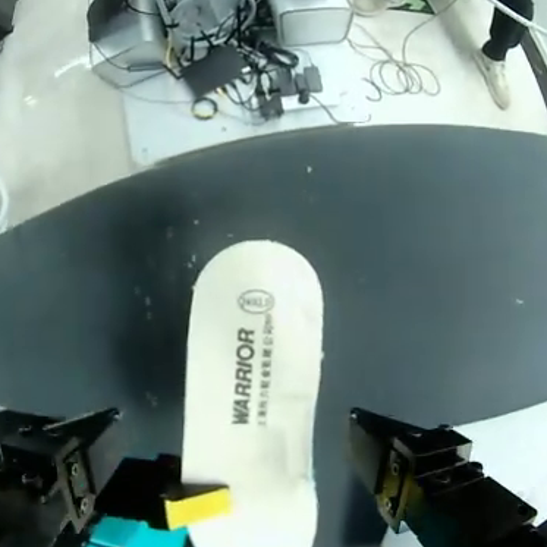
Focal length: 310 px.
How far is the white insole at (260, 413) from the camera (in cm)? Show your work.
True span ≈ 6.8 cm
Endpoints: (183, 411), (314, 415)
Span in the image = √((314 - 183)² + (415 - 411)²) = 131 px
Distance = focal length × true span / span in the image = 310 × 6.8 / 131 = 16.1 cm
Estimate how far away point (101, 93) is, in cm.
95.8
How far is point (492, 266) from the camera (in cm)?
25.8
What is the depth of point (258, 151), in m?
0.28
